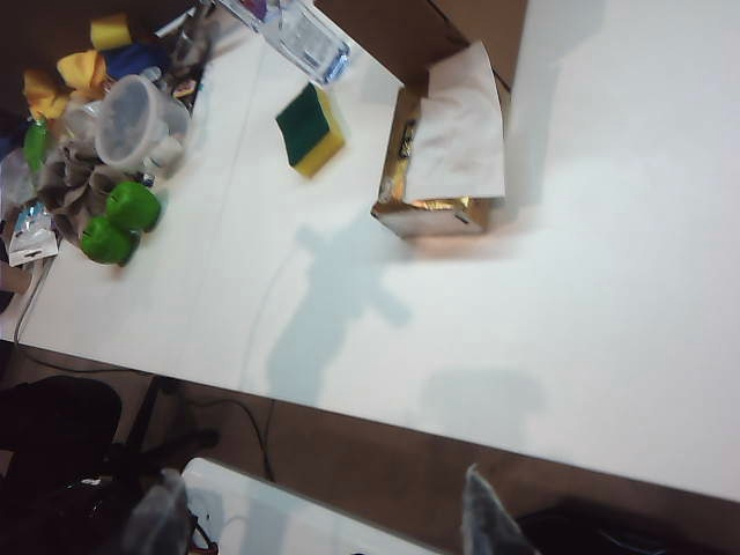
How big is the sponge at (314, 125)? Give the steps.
Actual size ≈ 7.5 cm
Edges: (287, 152), (330, 110)
Size in the image = √((330 - 287)² + (152 - 110)²) = 60 px
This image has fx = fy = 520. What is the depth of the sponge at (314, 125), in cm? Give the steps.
Distance = focal length · actual size / size in the image = 520 · 7.5 / 60 = 65.0 cm
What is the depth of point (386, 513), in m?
1.34
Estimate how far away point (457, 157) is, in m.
0.44
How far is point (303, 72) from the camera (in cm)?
74.9
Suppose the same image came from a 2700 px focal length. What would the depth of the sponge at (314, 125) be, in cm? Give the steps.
Distance = focal length · actual size / size in the image = 2700 · 7.5 / 60 = 337.5 cm
